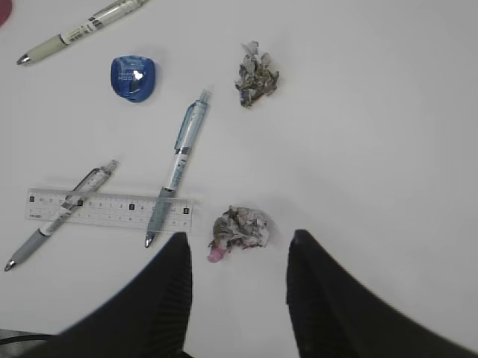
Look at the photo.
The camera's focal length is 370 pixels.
Q1. What's the fingertip-to-target distance if the target is the crumpled paper ball?
A. 0.058 meters
B. 0.183 meters
C. 0.125 meters
D. 0.085 meters
A1. B. 0.183 meters

